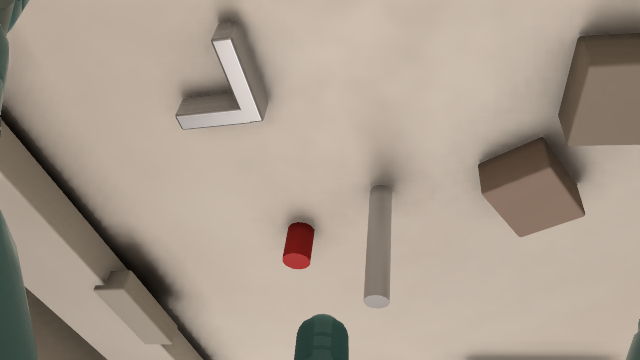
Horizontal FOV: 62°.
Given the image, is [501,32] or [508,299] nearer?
[501,32]

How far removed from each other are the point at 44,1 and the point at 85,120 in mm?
89

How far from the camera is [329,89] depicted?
322 mm

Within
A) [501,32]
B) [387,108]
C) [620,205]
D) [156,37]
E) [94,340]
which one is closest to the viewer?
[501,32]

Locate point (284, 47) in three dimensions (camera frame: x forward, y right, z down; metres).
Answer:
(0.303, -0.020, -0.076)

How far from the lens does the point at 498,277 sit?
17.63 inches

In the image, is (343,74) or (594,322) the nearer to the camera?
(343,74)

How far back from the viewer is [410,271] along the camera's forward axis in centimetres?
45.5

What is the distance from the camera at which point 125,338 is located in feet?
1.715

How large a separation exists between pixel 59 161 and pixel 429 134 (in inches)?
10.73

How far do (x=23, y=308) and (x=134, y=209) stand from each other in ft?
1.276

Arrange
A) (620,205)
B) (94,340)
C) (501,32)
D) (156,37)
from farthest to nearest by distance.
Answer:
(94,340)
(620,205)
(156,37)
(501,32)

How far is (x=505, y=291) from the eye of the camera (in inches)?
18.19

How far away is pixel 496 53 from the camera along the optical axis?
29.2cm

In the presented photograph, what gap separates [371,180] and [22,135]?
0.829ft

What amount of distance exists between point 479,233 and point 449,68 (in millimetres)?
156

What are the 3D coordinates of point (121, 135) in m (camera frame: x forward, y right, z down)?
(0.371, -0.139, -0.031)

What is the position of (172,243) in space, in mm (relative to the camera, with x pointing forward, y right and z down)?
(463, -129, 55)

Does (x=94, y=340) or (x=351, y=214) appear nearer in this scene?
(x=351, y=214)

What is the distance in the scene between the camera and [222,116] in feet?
1.060

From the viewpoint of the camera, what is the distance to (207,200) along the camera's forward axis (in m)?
0.414

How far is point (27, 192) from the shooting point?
0.373m

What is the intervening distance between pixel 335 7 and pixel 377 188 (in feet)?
0.461
